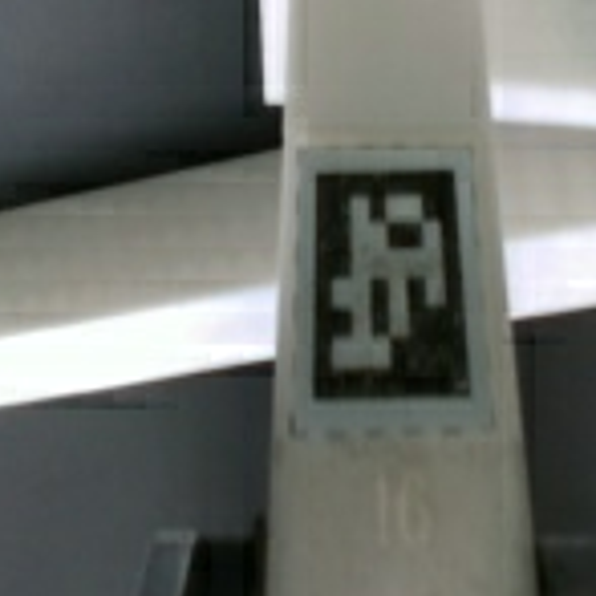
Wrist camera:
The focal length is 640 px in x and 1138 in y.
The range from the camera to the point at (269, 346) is 7.5 inches.
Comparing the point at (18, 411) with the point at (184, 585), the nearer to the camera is the point at (184, 585).
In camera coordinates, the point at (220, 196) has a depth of 7.7 inches.
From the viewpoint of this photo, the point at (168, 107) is 7.6 inches away.
